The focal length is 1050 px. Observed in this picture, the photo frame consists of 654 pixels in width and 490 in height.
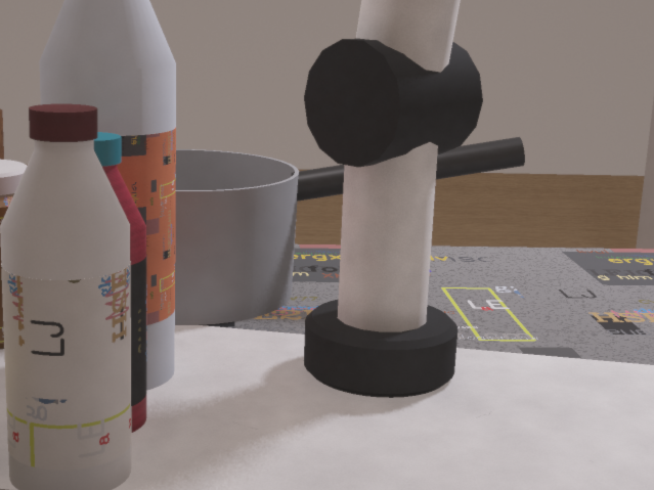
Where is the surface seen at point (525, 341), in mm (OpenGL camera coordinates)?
(136, -66, -726)

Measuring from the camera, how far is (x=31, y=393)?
1.541ft

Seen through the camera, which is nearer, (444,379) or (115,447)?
(115,447)

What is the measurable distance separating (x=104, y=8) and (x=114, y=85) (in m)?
0.042

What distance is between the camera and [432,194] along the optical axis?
619mm

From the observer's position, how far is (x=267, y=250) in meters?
0.742

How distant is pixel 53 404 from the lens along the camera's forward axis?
0.469 m

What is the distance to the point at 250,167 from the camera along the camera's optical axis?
0.849 metres

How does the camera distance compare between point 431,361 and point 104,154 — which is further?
point 431,361

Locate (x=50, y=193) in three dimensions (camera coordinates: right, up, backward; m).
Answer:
(-0.120, 0.022, -0.454)

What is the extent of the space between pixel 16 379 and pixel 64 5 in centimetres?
21.5

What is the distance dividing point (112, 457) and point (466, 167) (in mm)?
388

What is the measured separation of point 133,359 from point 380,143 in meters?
0.176

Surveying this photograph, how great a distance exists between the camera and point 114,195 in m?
0.475

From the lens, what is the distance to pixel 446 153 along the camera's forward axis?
780mm

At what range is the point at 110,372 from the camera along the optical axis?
1.566 ft

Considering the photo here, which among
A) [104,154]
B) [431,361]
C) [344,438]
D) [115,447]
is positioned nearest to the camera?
[115,447]
